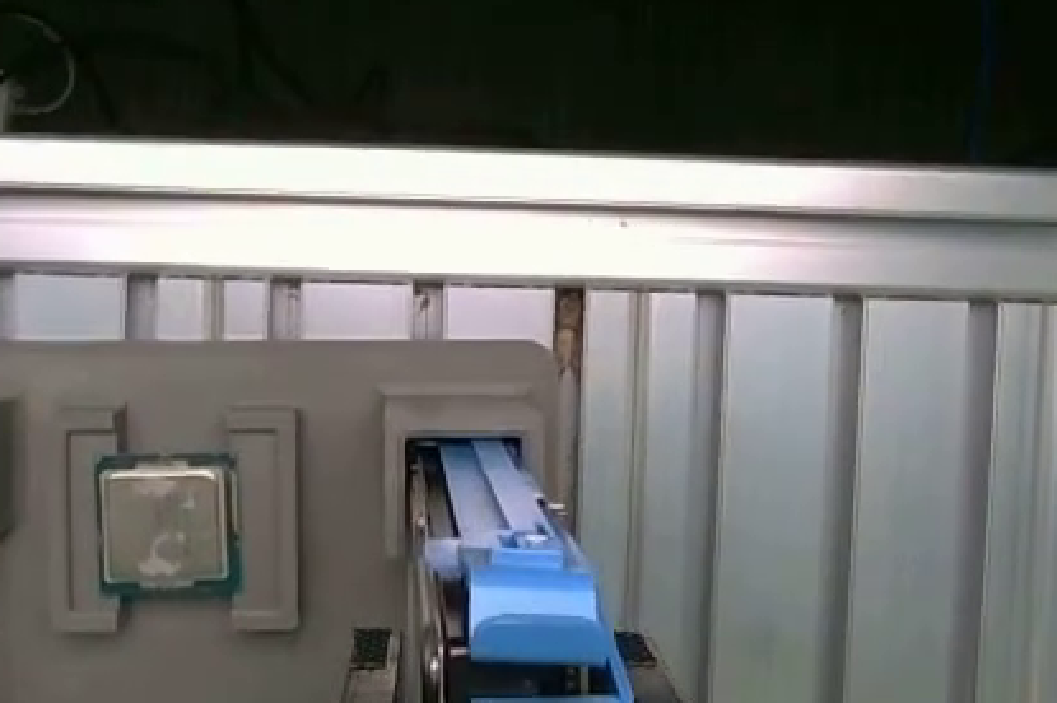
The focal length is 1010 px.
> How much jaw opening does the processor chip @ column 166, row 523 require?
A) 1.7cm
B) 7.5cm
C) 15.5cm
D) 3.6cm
D) 3.6cm
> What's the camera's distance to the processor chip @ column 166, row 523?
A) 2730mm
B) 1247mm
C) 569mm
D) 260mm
D) 260mm
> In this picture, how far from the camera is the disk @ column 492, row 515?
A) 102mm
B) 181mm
B) 181mm
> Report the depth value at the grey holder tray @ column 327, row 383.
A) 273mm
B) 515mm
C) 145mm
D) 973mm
A) 273mm
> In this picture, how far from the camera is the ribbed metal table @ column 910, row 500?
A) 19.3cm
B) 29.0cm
B) 29.0cm
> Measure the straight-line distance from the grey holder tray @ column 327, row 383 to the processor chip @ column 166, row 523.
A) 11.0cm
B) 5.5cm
B) 5.5cm
